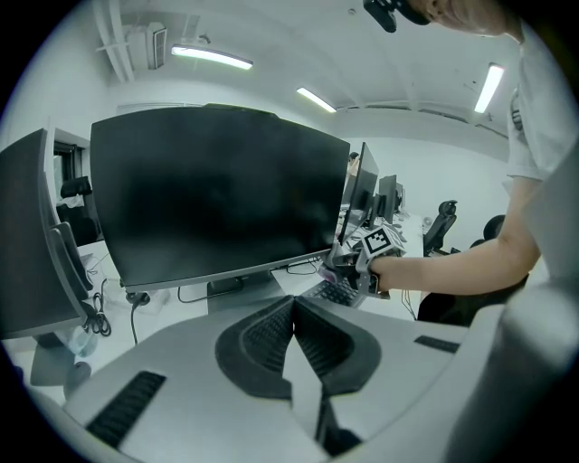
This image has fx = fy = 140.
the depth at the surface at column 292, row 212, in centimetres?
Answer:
30.3 cm
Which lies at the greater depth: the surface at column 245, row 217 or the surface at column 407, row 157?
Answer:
the surface at column 407, row 157
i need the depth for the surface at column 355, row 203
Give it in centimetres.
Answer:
47.3 cm
